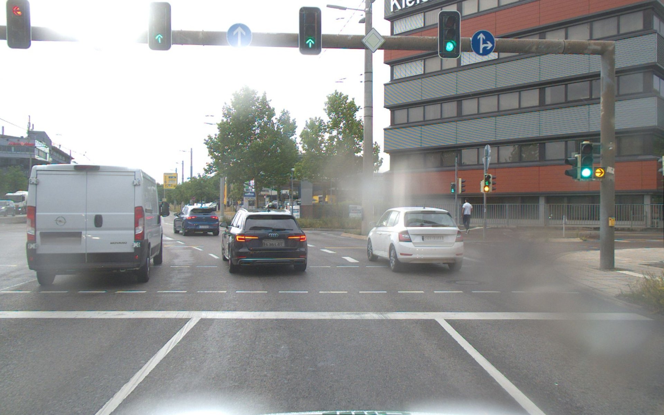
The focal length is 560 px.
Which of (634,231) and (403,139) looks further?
(403,139)

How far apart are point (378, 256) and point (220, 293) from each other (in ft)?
19.9

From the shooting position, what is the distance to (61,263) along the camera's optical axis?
9.80 meters

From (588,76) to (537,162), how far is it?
6.64 m

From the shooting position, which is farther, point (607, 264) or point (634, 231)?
point (634, 231)

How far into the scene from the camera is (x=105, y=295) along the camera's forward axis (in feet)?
31.7

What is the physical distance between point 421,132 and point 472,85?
606 cm

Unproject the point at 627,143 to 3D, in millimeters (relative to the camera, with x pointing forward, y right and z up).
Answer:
(38263, 19854, 3963)

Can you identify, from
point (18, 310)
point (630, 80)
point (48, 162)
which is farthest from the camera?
point (630, 80)

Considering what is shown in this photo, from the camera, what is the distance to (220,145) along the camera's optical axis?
4540 centimetres

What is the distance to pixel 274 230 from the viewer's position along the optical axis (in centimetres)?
1174

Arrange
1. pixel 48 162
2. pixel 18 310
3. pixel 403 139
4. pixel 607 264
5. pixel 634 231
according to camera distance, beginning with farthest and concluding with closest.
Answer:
1. pixel 403 139
2. pixel 634 231
3. pixel 607 264
4. pixel 48 162
5. pixel 18 310

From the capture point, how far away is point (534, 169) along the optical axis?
138 feet

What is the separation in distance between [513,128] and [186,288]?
37.7 meters

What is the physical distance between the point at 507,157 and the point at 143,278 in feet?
125

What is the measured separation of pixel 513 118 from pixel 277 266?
117 feet

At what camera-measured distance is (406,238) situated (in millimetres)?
12348

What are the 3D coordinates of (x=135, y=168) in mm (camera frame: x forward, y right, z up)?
(10131, -3673, 608)

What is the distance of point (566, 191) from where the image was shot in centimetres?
4042

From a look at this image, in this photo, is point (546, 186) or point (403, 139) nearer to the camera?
point (546, 186)

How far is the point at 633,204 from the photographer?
34365mm

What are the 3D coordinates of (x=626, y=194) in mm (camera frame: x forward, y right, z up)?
(38745, 20081, 620)

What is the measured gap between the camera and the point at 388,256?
1369 cm
